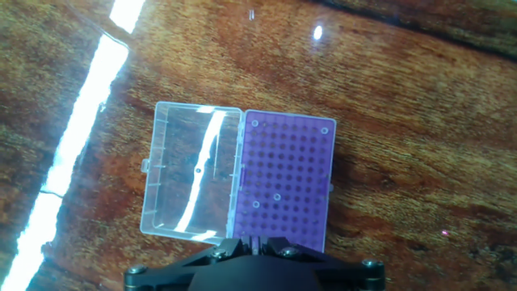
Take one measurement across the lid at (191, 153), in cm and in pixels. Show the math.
Real span ≈ 13.3 cm
Edge pixels: (183, 239), (197, 105)
Apparent span = √((197 - 183)² + (239 - 105)²) = 135 px
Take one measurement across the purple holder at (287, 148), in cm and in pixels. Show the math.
Real span ≈ 7.9 cm
Edge pixels: (241, 175), (330, 185)
Apparent span = √((330 - 241)² + (185 - 175)²) = 90 px
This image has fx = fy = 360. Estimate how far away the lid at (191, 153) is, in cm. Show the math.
Distance from the camera = focal length · real span / apparent span = 360 · 13.3 / 135 = 35.5 cm
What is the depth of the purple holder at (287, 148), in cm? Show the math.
Distance from the camera = focal length · real span / apparent span = 360 · 7.9 / 90 = 31.6 cm
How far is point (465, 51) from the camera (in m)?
0.374
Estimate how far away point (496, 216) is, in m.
0.365
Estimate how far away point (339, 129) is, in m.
0.370
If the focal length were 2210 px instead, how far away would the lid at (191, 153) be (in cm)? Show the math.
Distance from the camera = focal length · real span / apparent span = 2210 · 13.3 / 135 = 217.7 cm
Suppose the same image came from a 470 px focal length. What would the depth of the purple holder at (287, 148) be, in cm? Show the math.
Distance from the camera = focal length · real span / apparent span = 470 · 7.9 / 90 = 41.3 cm
